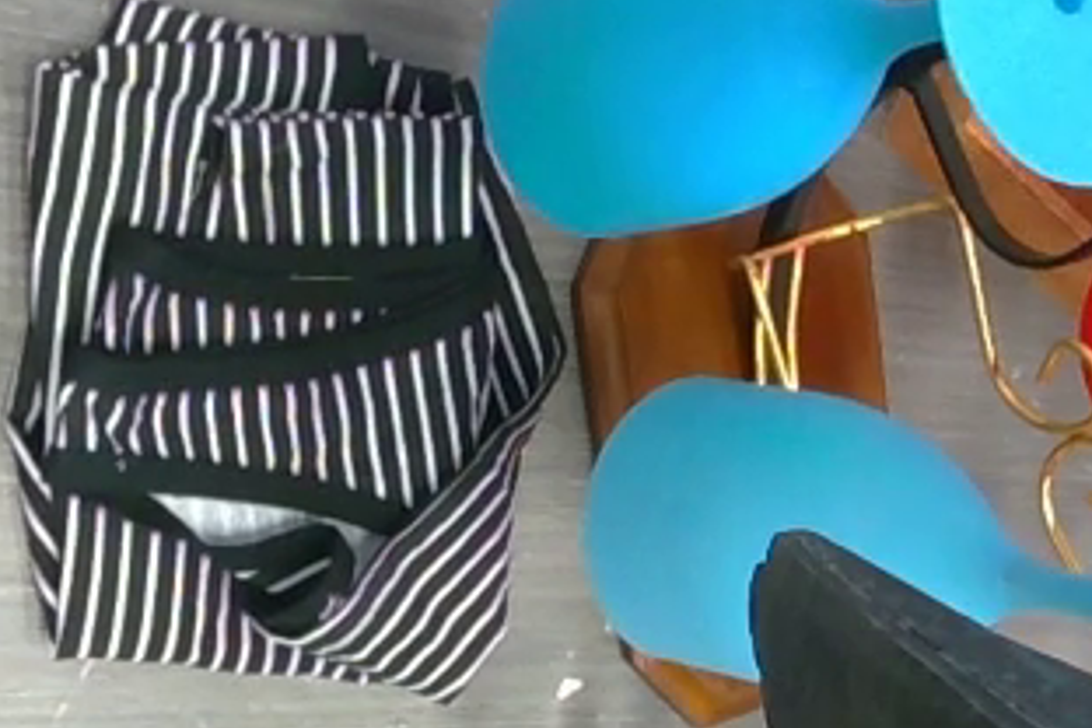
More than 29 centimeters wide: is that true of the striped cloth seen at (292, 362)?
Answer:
No
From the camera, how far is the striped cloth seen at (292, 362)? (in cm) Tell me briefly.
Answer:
The camera sees the striped cloth seen at (292, 362) at a depth of 45.4 centimeters.
